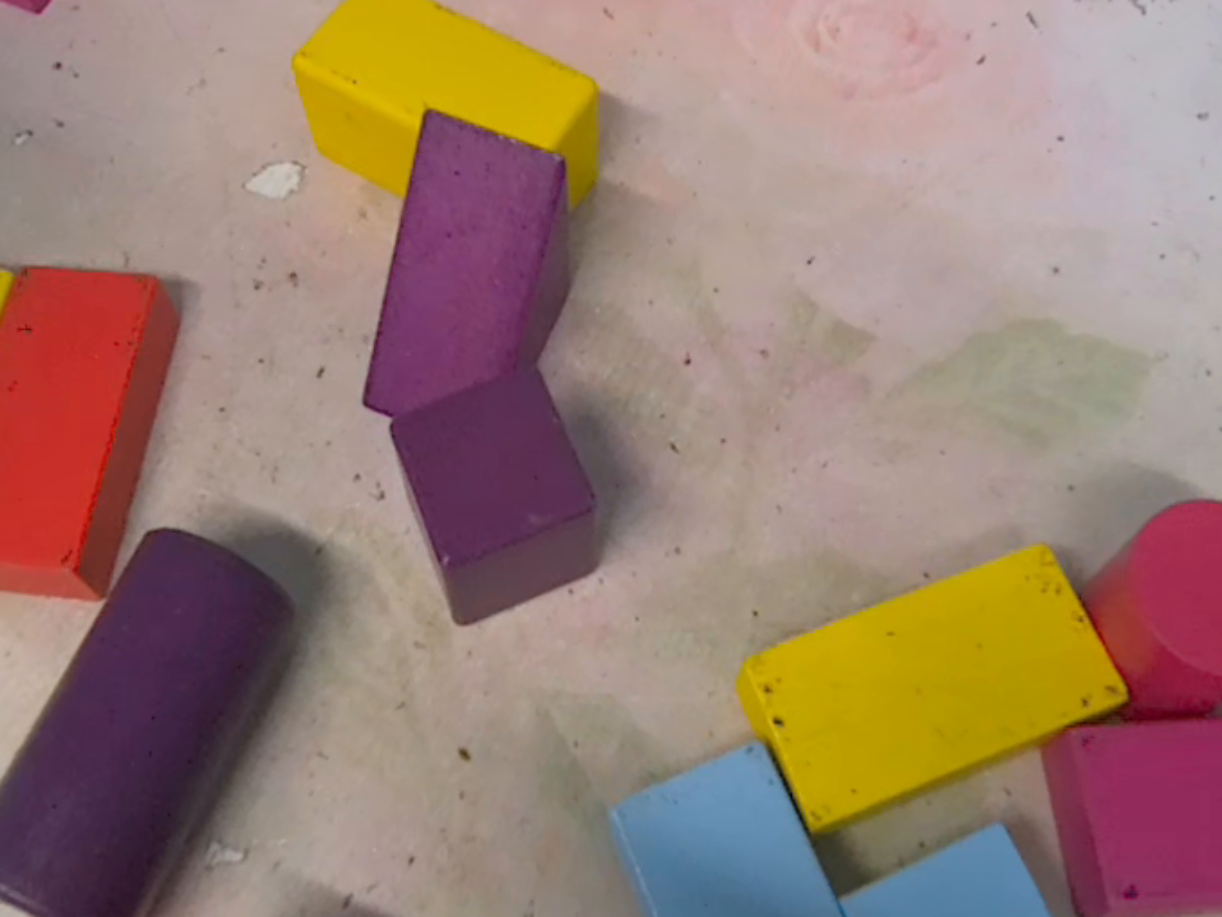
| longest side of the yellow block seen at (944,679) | 6.0 centimetres |
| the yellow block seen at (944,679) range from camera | 20.9 centimetres |
